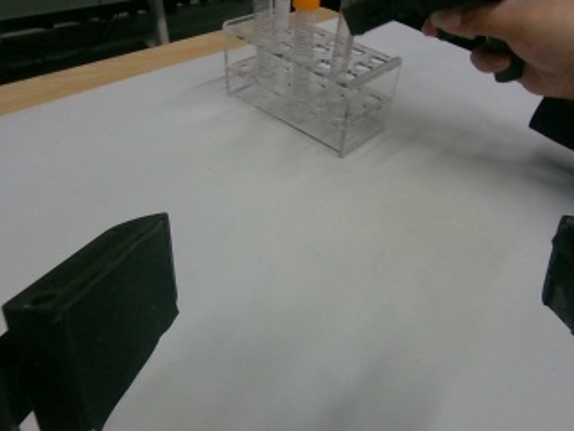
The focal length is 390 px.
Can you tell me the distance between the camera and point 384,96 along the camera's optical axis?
0.369m

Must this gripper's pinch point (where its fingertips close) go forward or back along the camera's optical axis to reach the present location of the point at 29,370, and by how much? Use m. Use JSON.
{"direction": "back", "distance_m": 0.049}

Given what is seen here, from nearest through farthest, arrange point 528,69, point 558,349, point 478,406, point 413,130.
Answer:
point 478,406, point 558,349, point 528,69, point 413,130

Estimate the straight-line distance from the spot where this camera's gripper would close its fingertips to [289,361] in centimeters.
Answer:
13.3

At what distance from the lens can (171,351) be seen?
22.3 cm

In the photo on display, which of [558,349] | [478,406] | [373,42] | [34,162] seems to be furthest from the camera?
[373,42]

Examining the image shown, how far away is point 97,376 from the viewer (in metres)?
0.068

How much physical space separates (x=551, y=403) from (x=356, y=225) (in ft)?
0.543

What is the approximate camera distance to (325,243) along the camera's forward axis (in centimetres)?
28.4

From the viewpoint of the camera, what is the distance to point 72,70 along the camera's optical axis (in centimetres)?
48.5

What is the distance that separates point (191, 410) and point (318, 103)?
10.47 inches

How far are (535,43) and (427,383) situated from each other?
24.2 cm

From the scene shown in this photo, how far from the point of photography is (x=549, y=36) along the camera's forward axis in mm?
255

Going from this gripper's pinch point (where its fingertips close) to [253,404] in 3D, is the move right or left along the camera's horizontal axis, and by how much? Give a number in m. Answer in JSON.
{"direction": "left", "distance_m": 0.037}

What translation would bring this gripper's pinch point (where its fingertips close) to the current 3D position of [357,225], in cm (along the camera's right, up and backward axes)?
(3.5, 0.0, -18.6)

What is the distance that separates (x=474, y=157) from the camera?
36.9 cm

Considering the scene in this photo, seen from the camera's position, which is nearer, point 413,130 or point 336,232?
point 336,232

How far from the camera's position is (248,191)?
0.320 meters

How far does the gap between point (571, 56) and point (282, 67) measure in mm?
229

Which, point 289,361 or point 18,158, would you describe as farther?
point 18,158

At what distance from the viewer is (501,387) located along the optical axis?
211 mm

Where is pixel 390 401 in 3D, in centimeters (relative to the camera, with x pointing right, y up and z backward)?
(5.6, -10.1, -20.6)

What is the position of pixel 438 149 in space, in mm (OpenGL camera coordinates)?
(151, 65, -375)

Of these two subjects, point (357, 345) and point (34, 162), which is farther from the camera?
point (34, 162)

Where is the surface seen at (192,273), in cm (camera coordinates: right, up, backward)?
(-6.1, -3.8, -26.1)

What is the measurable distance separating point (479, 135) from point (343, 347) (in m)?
0.292

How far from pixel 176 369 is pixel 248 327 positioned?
4.4 centimetres
